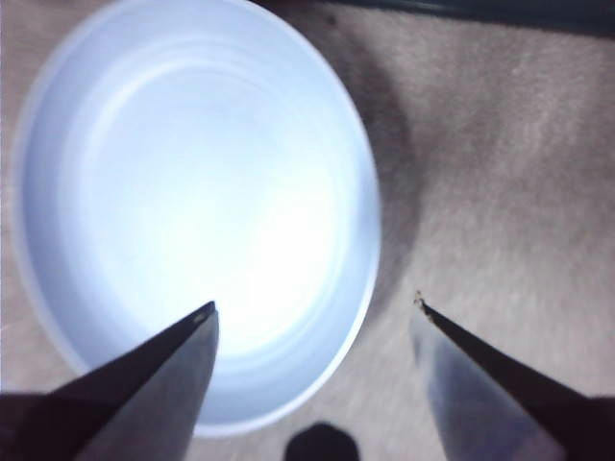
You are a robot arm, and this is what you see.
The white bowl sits 9 inches from the camera.
